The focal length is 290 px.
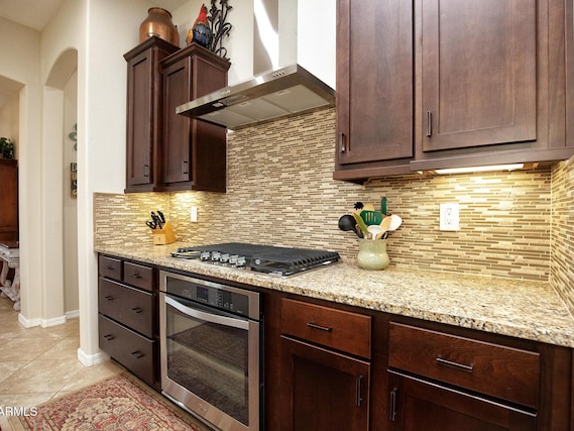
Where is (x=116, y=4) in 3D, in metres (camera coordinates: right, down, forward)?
(-1.43, -1.78, 2.45)

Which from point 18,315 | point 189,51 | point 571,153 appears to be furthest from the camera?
point 18,315

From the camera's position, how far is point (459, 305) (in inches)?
35.4

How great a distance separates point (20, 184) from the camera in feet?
10.2

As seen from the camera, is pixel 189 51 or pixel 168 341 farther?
pixel 189 51

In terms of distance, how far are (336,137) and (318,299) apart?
758 mm

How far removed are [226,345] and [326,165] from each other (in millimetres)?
1144

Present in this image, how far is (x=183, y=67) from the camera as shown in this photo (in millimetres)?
2170

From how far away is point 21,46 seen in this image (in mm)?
3012

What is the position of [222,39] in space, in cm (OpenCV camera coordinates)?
(-53, -144, 238)

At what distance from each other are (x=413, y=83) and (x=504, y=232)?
0.75 metres

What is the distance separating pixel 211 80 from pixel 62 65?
183cm

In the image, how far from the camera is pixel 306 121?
6.14 feet

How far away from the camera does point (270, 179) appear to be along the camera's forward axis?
2.07m

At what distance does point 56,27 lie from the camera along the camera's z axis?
9.21 feet

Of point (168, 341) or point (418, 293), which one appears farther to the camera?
point (168, 341)

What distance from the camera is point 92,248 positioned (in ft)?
7.59

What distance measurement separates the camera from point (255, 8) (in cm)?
195

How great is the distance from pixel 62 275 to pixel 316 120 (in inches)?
129

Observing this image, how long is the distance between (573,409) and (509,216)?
0.76m

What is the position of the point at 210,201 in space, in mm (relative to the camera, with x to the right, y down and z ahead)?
(-648, -119, 2462)

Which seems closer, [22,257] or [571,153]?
[571,153]

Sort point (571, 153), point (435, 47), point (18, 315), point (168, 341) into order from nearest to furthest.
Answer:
point (571, 153), point (435, 47), point (168, 341), point (18, 315)
